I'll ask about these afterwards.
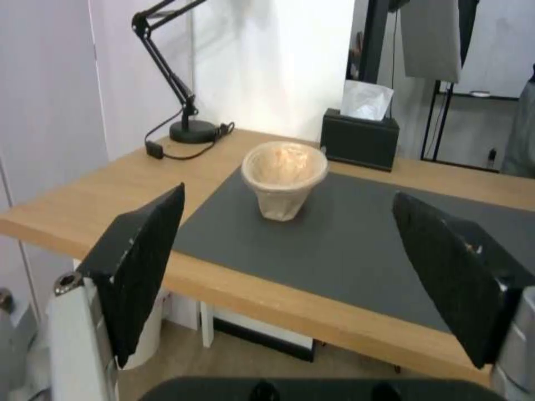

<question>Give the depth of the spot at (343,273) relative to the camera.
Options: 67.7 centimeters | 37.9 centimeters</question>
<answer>37.9 centimeters</answer>
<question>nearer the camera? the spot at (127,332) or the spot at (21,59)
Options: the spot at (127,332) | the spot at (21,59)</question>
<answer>the spot at (127,332)</answer>
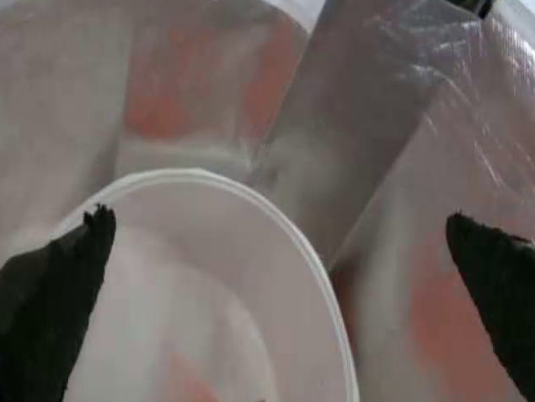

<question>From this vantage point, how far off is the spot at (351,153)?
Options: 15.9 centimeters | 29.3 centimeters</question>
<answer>29.3 centimeters</answer>
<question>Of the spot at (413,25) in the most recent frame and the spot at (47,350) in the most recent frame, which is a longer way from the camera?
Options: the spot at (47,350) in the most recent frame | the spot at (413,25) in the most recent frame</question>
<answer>the spot at (413,25) in the most recent frame</answer>
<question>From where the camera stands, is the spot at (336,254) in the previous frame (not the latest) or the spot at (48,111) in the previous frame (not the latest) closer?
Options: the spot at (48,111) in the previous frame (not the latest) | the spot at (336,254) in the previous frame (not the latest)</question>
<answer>the spot at (336,254) in the previous frame (not the latest)</answer>
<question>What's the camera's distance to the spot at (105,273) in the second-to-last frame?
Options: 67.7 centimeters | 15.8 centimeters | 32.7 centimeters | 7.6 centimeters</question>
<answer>7.6 centimeters</answer>
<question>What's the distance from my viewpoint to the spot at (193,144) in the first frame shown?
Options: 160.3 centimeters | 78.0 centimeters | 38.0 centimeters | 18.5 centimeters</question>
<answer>78.0 centimeters</answer>
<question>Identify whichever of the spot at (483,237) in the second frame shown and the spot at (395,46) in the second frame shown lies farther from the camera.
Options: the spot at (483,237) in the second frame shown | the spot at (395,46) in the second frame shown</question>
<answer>the spot at (395,46) in the second frame shown</answer>
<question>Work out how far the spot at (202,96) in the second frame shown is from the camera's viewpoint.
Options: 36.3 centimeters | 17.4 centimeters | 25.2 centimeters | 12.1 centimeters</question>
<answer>25.2 centimeters</answer>
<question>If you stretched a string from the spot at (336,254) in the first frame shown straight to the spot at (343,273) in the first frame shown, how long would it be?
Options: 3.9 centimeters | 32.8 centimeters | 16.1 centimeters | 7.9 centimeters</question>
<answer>3.9 centimeters</answer>
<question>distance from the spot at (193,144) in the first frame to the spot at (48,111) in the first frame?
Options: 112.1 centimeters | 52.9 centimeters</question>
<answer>52.9 centimeters</answer>
